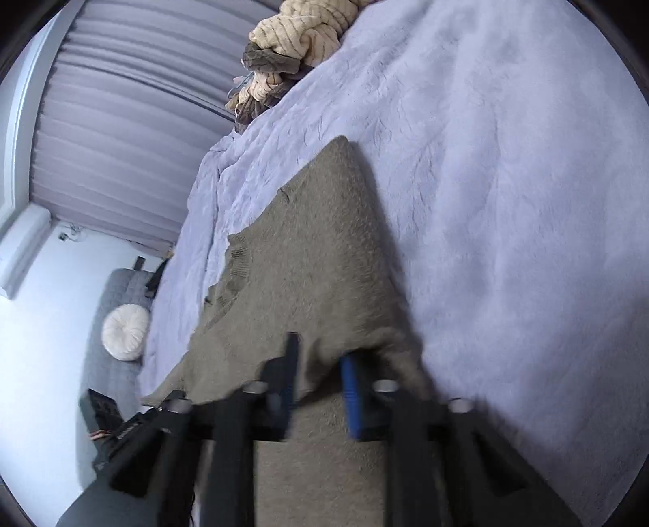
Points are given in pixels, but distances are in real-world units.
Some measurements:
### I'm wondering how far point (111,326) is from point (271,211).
Measured point to point, point (271,211) and point (111,326) are 151.3 cm apart.

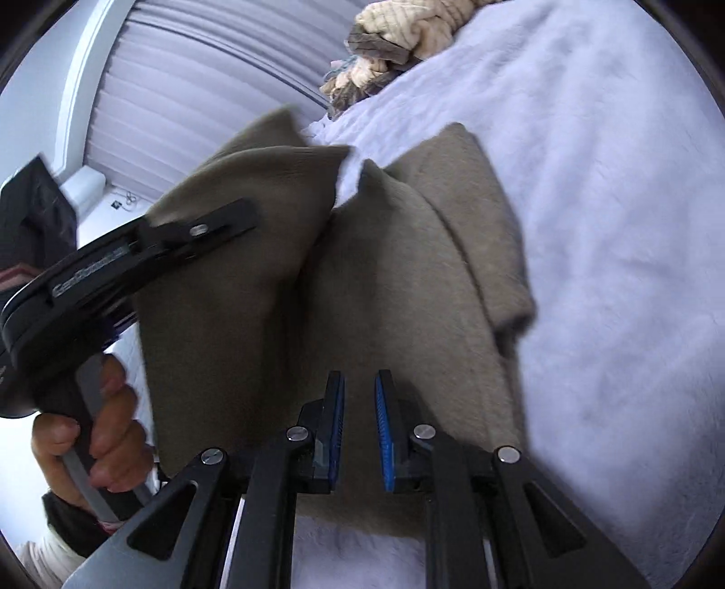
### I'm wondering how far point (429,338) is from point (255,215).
Measured point to point, point (255,215) and point (429,338) are 10.7 cm apart.

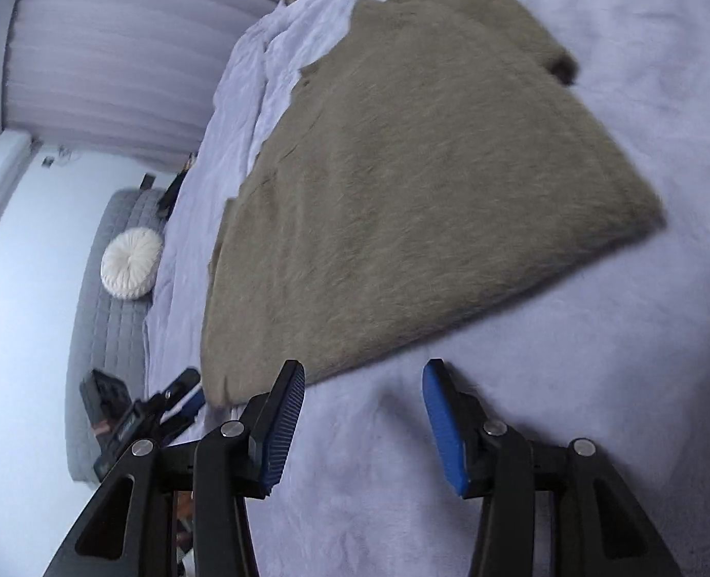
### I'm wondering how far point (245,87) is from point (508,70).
Measured point to point, point (508,70) and point (245,87) are 76.5 cm apart.

